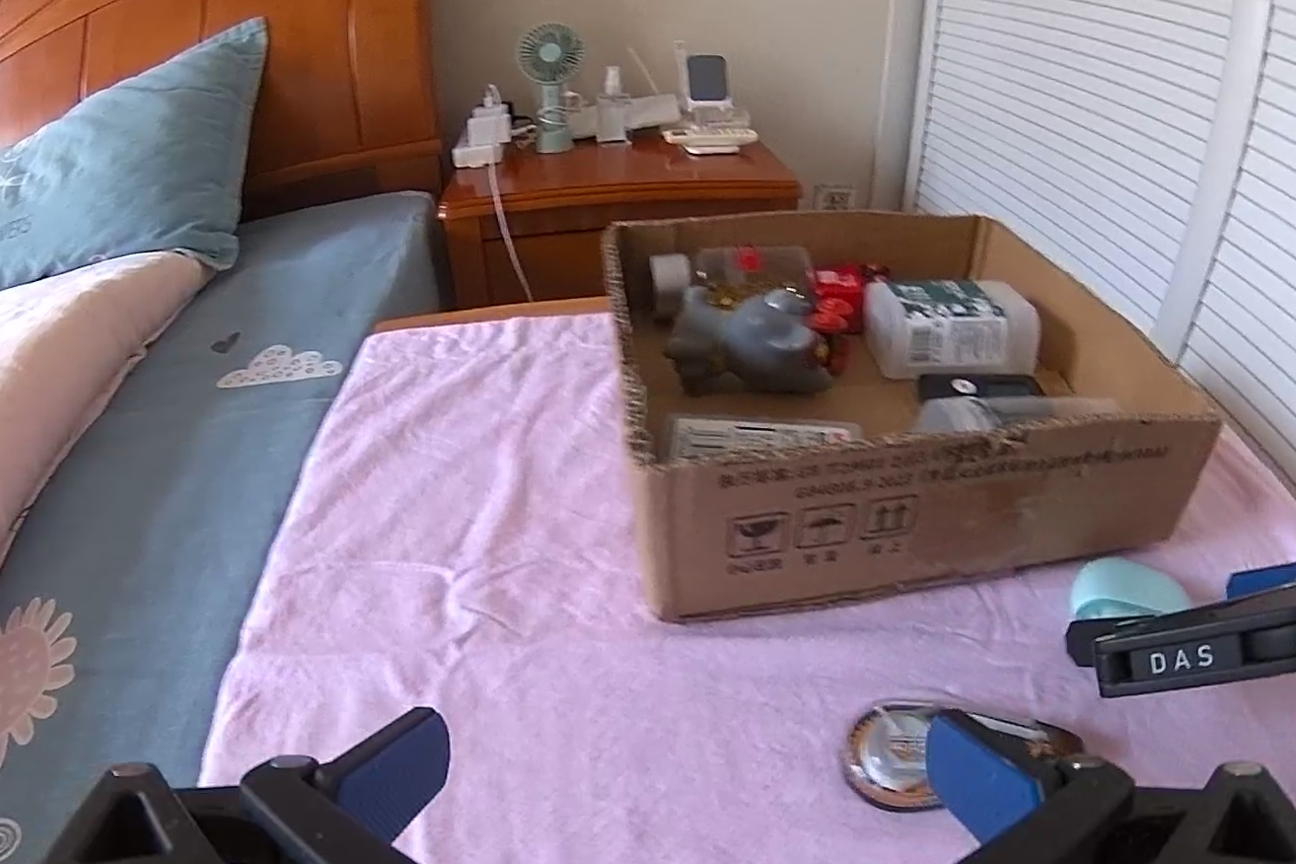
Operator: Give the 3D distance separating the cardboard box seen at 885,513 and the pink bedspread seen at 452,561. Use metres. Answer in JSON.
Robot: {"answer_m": 0.174}
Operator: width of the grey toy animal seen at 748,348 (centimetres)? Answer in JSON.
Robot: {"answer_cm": 4.3}
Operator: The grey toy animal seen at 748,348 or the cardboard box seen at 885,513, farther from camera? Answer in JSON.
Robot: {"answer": "grey toy animal"}
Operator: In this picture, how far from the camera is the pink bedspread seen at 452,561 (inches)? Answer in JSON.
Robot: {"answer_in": 11.7}
